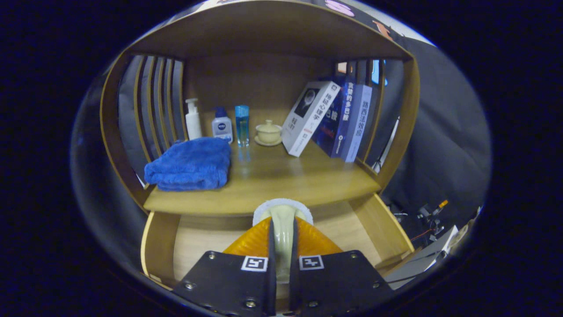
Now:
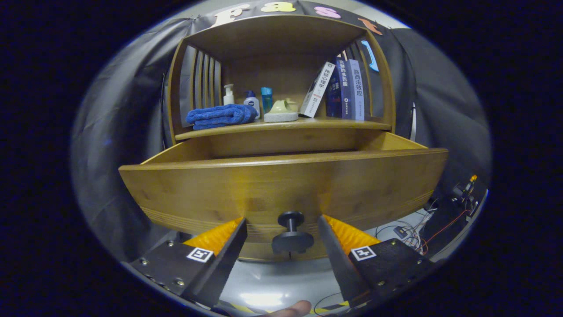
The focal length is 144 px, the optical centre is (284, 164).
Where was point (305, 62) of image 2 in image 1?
[295, 66]
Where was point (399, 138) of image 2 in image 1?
[384, 211]
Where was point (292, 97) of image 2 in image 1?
[273, 117]
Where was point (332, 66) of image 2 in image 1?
[337, 89]
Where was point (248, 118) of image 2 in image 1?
[224, 183]
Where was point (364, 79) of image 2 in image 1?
[370, 114]
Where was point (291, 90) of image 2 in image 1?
[272, 103]
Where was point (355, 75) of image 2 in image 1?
[362, 109]
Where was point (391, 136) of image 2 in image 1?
[378, 207]
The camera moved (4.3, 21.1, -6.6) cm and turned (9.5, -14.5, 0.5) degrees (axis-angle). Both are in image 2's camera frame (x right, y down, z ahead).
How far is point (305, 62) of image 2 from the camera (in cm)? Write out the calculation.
In image 1: (295, 66)
Lens distortion: too large to triangulate
Depth ≈ 48.7 cm
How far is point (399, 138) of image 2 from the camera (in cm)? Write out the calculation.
In image 1: (384, 211)
Lens distortion: too large to triangulate
Depth ≈ 21.8 cm
